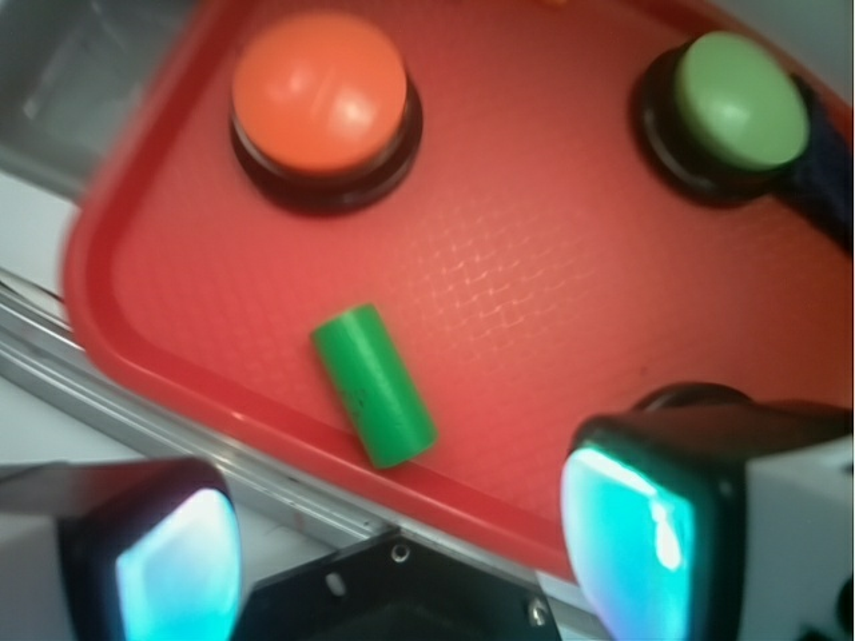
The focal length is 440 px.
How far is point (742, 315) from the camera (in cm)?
20.9
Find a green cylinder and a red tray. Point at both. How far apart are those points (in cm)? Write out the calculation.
Green cylinder: pixel (373, 386), depth ~ 17.5 cm
Red tray: pixel (174, 281), depth ~ 19.8 cm
Gap in the image plane ~ 10.3 cm
Depth gap = 19.8 - 17.5 = 2.3 cm
Straight-line distance = sqrt(gap in the image plane**2 + depth gap**2) = sqrt(10.3**2 + 2.3**2) = 10.6 cm
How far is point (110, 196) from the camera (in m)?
0.19
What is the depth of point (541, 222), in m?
0.21
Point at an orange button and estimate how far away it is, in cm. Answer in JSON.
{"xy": [319, 90], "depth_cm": 17.5}
